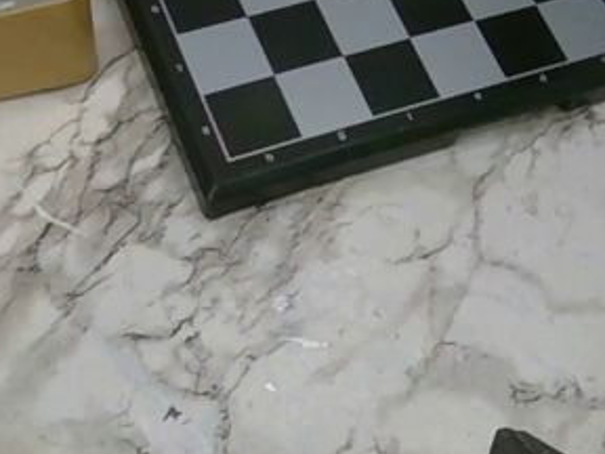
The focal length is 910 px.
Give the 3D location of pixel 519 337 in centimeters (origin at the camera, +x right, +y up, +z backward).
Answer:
(8.7, -4.5, -36.8)

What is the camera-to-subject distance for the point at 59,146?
1.247 ft

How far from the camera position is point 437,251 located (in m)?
0.38

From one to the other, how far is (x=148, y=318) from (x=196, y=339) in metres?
0.02

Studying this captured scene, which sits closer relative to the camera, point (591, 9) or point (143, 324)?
point (143, 324)

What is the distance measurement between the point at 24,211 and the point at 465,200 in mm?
183

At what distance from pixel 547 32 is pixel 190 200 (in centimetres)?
17.6

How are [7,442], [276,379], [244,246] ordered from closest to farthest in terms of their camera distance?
[7,442] < [276,379] < [244,246]

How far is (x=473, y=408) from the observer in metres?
0.35

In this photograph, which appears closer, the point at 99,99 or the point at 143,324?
the point at 143,324

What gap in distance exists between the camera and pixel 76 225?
365 mm

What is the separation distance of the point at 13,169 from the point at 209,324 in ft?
0.34

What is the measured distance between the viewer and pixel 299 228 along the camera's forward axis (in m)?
0.38

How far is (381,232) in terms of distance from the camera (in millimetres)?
381

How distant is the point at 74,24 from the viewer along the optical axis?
36.4 cm

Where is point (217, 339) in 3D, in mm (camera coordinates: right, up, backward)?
(-33, -44, -351)

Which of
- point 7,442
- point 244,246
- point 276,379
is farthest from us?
point 244,246

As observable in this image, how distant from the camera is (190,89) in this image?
15.02 inches

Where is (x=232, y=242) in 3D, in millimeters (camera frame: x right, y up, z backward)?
(-29, -7, -370)

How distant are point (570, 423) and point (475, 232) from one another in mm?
87

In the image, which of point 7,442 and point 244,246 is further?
point 244,246

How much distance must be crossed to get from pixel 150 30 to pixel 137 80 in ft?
0.07

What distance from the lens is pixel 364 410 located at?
0.34 metres
